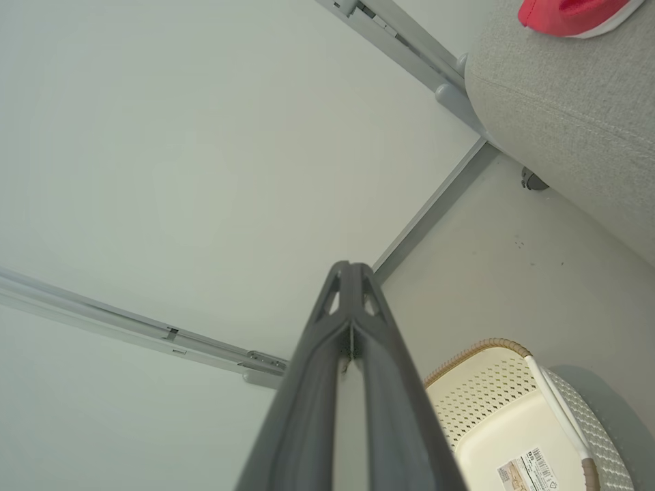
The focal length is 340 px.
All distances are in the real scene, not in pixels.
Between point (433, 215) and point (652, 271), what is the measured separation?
536mm

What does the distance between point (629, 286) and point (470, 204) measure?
1.355ft

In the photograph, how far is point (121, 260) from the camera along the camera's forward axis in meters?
0.918

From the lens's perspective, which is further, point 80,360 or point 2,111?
point 80,360

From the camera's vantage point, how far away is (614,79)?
218 millimetres

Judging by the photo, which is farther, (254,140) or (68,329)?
(68,329)

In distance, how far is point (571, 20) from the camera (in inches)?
8.91

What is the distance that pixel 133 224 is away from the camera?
0.858 meters

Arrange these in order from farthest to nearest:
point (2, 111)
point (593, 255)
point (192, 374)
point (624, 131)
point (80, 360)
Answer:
1. point (192, 374)
2. point (80, 360)
3. point (2, 111)
4. point (593, 255)
5. point (624, 131)

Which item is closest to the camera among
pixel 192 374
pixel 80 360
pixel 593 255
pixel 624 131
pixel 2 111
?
pixel 624 131

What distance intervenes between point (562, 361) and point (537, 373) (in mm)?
190

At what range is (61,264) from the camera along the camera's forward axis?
91.3 cm

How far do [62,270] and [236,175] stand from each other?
0.574 meters

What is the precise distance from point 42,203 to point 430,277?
3.174 feet

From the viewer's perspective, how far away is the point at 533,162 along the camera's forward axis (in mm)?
372

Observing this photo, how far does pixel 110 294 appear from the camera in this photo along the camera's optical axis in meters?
0.984

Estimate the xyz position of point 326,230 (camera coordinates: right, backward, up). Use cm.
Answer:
(-0.3, -89.7, 4.0)

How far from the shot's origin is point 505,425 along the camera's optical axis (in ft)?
1.673

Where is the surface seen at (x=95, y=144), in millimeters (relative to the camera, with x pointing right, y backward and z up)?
(-512, -745, 222)

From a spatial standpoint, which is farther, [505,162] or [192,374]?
[192,374]

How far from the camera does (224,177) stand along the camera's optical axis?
2.637 ft

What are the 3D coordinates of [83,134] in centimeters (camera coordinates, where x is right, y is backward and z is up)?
(-53.0, -73.0, 24.1)

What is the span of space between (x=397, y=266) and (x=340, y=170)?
0.353 m
